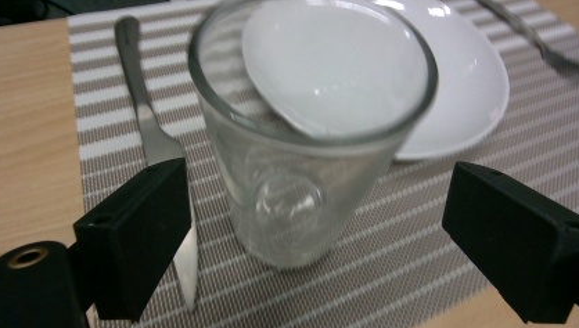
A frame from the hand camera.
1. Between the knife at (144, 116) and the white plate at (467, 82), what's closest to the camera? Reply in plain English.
That would be the knife.
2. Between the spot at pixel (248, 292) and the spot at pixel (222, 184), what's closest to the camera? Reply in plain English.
That would be the spot at pixel (248, 292).
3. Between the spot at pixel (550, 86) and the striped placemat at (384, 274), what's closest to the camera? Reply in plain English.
That would be the striped placemat at (384, 274).
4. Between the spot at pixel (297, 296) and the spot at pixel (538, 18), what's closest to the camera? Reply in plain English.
That would be the spot at pixel (297, 296).
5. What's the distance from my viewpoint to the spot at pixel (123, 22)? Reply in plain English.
It's 238 millimeters away.
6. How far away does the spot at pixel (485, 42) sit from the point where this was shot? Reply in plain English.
Maybe 242 millimeters.
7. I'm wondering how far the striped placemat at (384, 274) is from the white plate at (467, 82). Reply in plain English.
roughly 168 millimeters
